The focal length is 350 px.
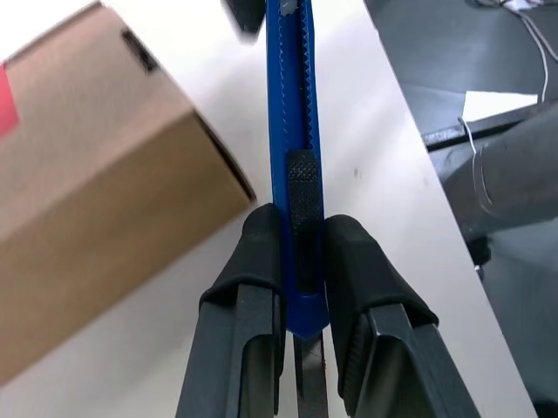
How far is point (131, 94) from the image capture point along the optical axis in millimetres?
114

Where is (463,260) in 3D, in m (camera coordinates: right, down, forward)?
(0.069, 0.019, 0.127)

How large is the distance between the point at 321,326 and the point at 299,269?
0.052ft

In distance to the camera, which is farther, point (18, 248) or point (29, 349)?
point (29, 349)

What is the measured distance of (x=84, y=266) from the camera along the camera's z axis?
0.12 meters

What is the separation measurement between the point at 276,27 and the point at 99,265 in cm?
10.5

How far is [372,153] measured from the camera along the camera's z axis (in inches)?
6.27

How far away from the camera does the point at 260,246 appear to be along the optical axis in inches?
2.92

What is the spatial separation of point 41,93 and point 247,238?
0.11 metres

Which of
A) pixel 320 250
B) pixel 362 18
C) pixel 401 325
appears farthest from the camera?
pixel 362 18

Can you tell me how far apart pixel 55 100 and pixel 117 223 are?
0.177ft

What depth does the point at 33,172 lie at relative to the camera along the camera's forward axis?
11.0 centimetres

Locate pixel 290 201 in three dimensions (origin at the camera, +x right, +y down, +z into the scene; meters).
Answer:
(0.003, -0.002, 0.093)

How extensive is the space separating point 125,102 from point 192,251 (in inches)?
2.78

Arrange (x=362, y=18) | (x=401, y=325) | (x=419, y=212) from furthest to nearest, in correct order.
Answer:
1. (x=362, y=18)
2. (x=419, y=212)
3. (x=401, y=325)

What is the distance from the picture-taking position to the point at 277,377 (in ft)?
0.22

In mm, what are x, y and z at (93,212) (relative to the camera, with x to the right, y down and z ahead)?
(-59, 1, 108)

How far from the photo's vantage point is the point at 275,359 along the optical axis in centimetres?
6.1

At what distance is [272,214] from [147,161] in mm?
44

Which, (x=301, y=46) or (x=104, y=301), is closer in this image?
(x=301, y=46)

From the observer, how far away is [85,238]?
0.11 meters

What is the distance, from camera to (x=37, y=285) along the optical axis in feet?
0.39

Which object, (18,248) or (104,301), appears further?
(104,301)
